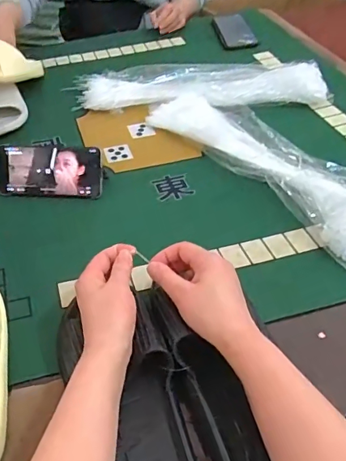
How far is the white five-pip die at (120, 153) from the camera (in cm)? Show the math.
Opposite edges: (104, 156), (131, 151)
Real size ≈ 4.6 cm
Apparent size = √((131 − 104)² + (156 − 151)²) = 27 px
Focal length ≈ 440 px
Depth = focal length × real size / apparent size = 440 × 4.6 / 27 = 75.0 cm
